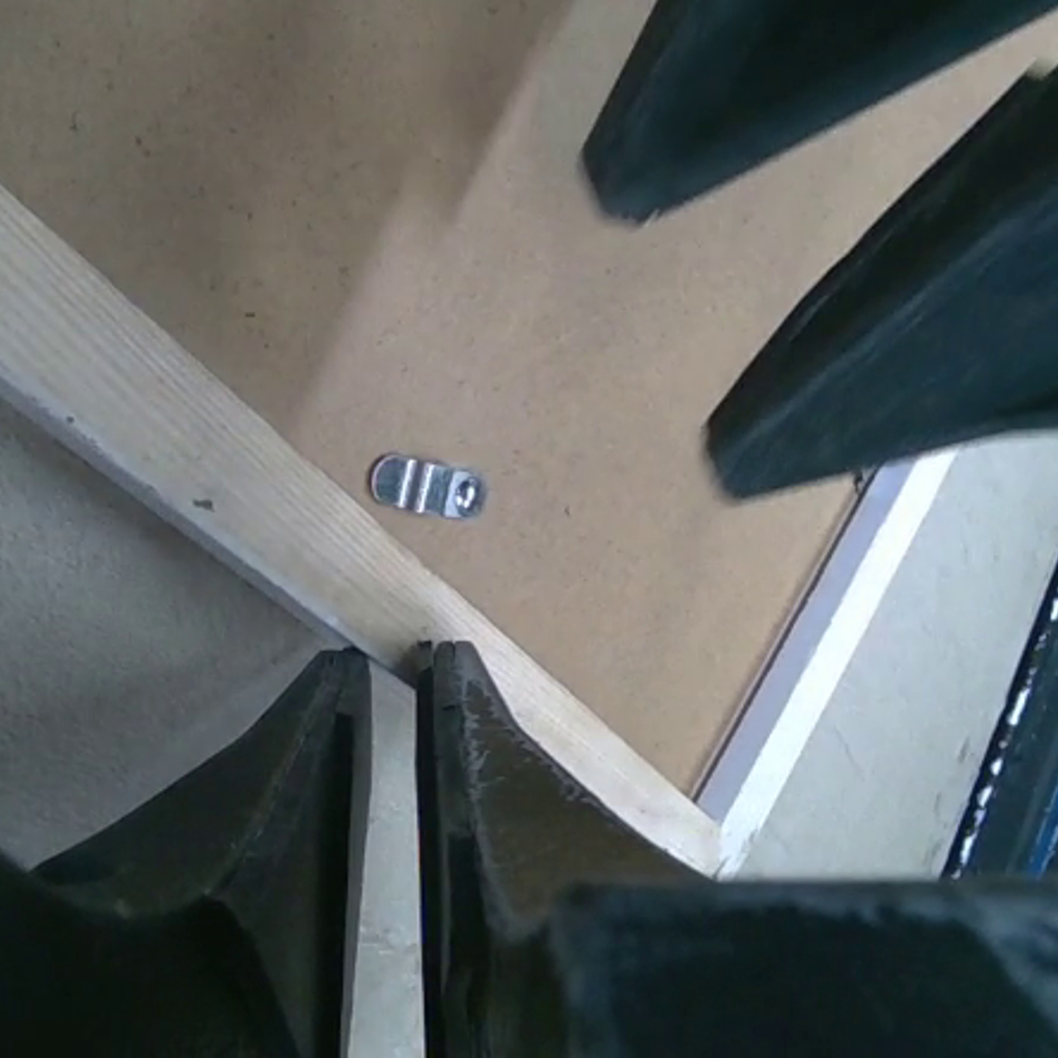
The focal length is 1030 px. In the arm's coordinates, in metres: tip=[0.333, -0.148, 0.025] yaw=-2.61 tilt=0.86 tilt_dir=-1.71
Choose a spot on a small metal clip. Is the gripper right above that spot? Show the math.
Small metal clip: at (425, 487)
Spot straight below the gripper: (340, 638)
Gap right in the picture ≈ 0.011 m
Gap up in the picture ≈ 0.024 m
Picture right, in the arm's axes = (cos(yaw), sin(yaw)) = (cos(-2.61), sin(-2.61)) = (-0.862, -0.507)
Picture up, in the arm's axes = (-sin(yaw), cos(yaw)) = (0.507, -0.862)
Move = gap right · picture right + gap up · picture up = 0.011 · (-0.862, -0.507) + 0.024 · (0.507, -0.862) = (0.003, -0.026) m
Goal = tip + move = (0.333, -0.148) + (0.003, -0.026) = (0.336, -0.174) m
Length of the move = √(0.003² + (-0.026)²) = 0.026 m
Lined up (within 0.02 m)? 0.026 ≥ 0.02, so no
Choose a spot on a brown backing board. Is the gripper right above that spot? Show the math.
Brown backing board: at (277, 98)
Spot straight below the gripper: (340, 638)
Gap right in the picture ≈ -0.014 m
Gap up in the picture ≈ 0.077 m
Picture right, in the arm's axes = (cos(yaw), sin(yaw)) = (cos(-2.61), sin(-2.61)) = (-0.862, -0.507)
Picture up, in the arm's axes = (-sin(yaw), cos(yaw)) = (0.507, -0.862)
Move = gap right · picture right + gap up · picture up = -0.014 · (-0.862, -0.507) + 0.077 · (0.507, -0.862) = (0.051, -0.059) m
Goal = tip + move = (0.333, -0.148) + (0.051, -0.059) = (0.384, -0.207) m
Length of the move = √(0.051² + (-0.059)²) = 0.078 m
Lined up (within 0.02 m)? 0.078 ≥ 0.02, so no
